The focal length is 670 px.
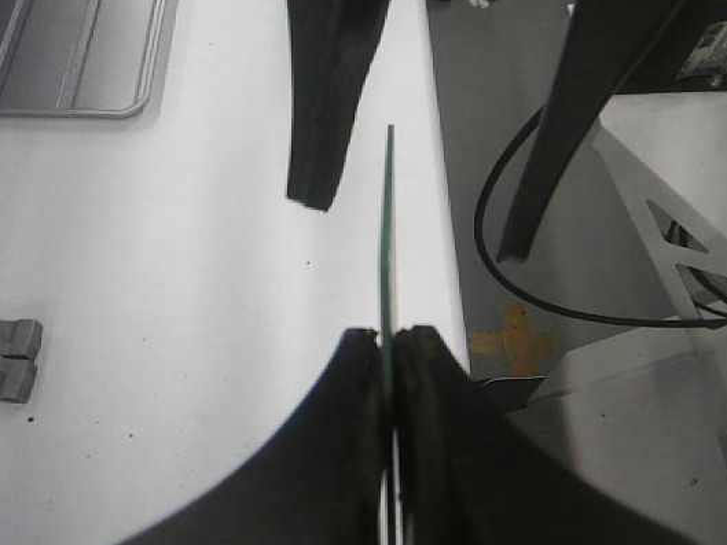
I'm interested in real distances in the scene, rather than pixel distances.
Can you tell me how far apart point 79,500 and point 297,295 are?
13.8 cm

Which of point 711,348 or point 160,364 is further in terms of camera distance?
point 711,348

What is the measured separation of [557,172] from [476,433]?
0.08 m

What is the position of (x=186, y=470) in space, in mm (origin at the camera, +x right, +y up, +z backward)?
(-82, -92, -328)

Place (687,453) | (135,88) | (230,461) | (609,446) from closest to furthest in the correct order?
(230,461), (135,88), (687,453), (609,446)

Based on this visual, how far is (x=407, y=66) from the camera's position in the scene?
17.73 inches

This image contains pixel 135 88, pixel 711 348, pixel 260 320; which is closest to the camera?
pixel 260 320

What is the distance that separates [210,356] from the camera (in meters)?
0.35

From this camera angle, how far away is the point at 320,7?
147 millimetres

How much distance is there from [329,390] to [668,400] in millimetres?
609

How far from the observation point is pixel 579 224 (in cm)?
133.3

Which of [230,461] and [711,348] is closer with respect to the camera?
[230,461]

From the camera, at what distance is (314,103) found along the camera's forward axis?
152 millimetres

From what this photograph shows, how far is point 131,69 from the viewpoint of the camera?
1.416ft

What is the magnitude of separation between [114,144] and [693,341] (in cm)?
48.3

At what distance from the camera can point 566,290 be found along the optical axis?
1267mm

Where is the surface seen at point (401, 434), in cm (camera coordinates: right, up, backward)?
(0.6, -2.4, -10.4)

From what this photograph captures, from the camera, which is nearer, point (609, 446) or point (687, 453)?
point (687, 453)

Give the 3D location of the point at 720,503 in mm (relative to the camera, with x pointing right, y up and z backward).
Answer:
(290, -186, -557)

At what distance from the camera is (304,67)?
15.2 centimetres

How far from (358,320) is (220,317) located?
0.238 ft

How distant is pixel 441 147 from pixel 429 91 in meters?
0.04

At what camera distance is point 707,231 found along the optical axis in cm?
42.6
